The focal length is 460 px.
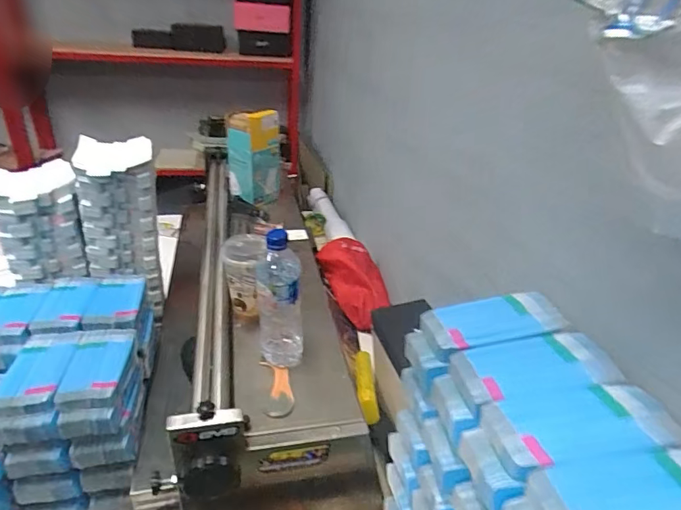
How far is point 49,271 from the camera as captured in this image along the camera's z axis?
0.86 meters

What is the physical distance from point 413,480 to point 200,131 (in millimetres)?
1895

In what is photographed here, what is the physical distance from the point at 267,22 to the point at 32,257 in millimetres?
1356

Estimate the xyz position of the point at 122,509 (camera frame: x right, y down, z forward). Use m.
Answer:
(-0.333, 0.390, 0.708)

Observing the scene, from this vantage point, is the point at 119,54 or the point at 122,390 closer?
the point at 122,390

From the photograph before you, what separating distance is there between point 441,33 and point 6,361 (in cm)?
101.4

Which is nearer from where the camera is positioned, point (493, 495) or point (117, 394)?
point (493, 495)

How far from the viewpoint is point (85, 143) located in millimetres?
892

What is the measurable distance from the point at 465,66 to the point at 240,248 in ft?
2.27

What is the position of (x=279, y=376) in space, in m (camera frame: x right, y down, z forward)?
(-0.095, 0.190, 0.720)

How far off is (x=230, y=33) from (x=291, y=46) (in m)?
0.25

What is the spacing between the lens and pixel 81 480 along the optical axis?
2.199 ft

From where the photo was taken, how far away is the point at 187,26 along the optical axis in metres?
1.82

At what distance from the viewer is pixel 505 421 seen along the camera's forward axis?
0.39 m

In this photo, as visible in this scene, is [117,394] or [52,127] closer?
[117,394]

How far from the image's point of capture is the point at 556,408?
39.6 cm

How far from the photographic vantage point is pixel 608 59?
28.8cm

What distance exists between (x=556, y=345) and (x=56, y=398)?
62.1 cm

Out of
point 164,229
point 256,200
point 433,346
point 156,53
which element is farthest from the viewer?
point 156,53

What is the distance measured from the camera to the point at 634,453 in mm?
354

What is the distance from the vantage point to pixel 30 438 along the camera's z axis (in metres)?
0.62

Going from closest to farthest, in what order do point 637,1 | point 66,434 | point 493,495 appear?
point 637,1 < point 493,495 < point 66,434

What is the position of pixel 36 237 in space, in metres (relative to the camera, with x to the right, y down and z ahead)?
(-0.538, -0.031, 0.820)
